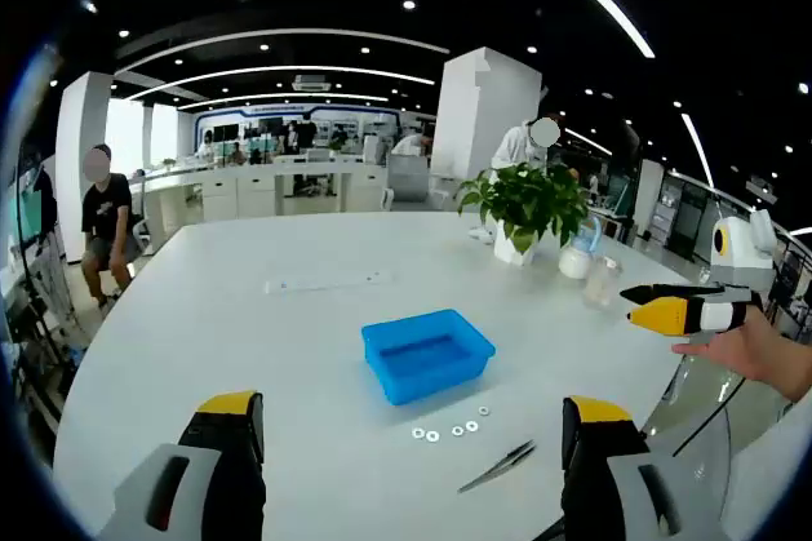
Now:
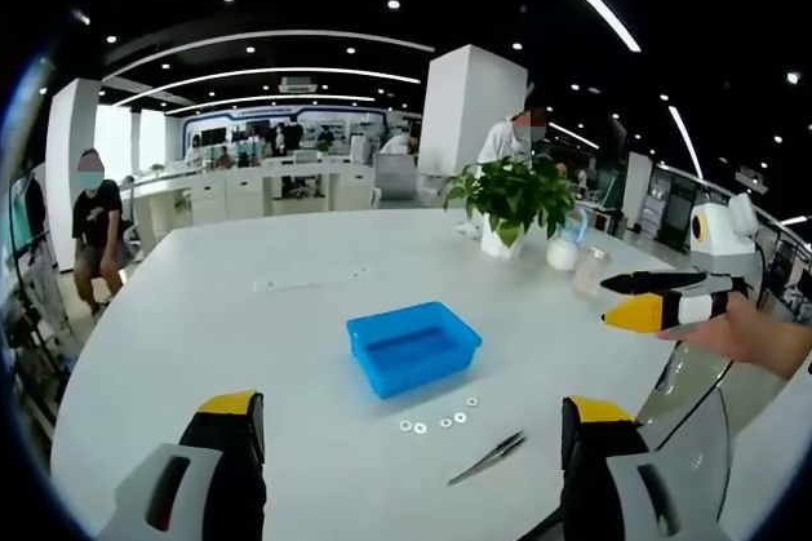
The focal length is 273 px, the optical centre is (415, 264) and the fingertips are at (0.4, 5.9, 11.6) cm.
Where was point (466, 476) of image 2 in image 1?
[476, 483]
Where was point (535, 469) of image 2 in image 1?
[543, 478]
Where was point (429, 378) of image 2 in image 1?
[441, 386]
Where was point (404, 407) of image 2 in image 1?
[417, 414]
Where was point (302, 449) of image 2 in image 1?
[315, 455]
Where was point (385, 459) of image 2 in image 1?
[398, 466]
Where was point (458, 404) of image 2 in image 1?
[470, 413]
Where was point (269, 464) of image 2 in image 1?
[271, 465]
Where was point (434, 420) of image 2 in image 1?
[446, 428]
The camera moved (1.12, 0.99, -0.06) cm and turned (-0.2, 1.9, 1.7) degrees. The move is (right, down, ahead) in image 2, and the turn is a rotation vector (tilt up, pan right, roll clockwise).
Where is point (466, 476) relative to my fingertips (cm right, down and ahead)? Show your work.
Same point in image 1: (476, 483)
Lens distortion: too large to triangulate
Depth ≈ 23.3 cm
Right of the camera ≈ 5.7 cm
Down from the camera ≈ 23.6 cm
Offset = (right, down, depth) - fingertips = (5.7, 23.6, 23.3) - (0.4, 5.9, 11.6) = (5.3, 17.7, 11.7) cm
If I closed now, would that point be between the fingertips? no
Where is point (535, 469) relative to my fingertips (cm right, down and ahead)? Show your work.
Same point in image 1: (543, 478)
Lens distortion: too large to triangulate
Depth ≈ 23.4 cm
Right of the camera ≈ 14.3 cm
Down from the camera ≈ 24.4 cm
Offset = (right, down, depth) - fingertips = (14.3, 24.4, 23.4) - (0.4, 5.9, 11.6) = (13.9, 18.5, 11.8) cm
If I closed now, would that point be between the fingertips? no
